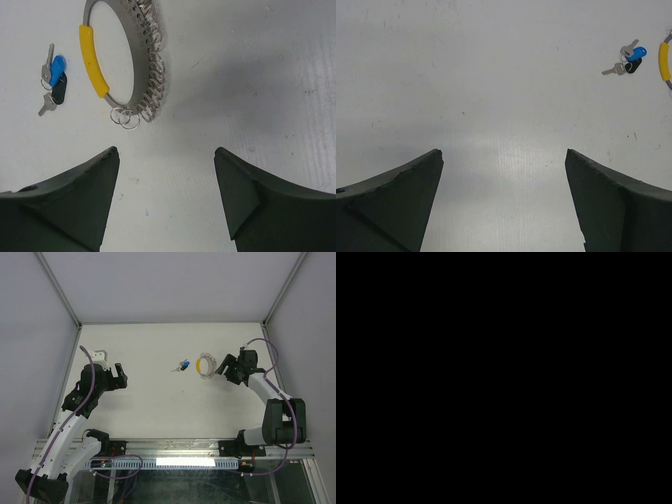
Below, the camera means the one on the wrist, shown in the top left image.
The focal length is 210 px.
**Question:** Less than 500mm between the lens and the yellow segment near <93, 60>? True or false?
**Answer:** true

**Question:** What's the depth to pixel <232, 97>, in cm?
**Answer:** 17.4cm

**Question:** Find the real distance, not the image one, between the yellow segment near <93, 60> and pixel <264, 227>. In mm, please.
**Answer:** 227mm

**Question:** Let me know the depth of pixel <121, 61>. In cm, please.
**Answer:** 21.6cm

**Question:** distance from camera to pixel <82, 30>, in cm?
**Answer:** 22.2cm

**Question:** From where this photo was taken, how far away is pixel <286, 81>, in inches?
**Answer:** 6.0in

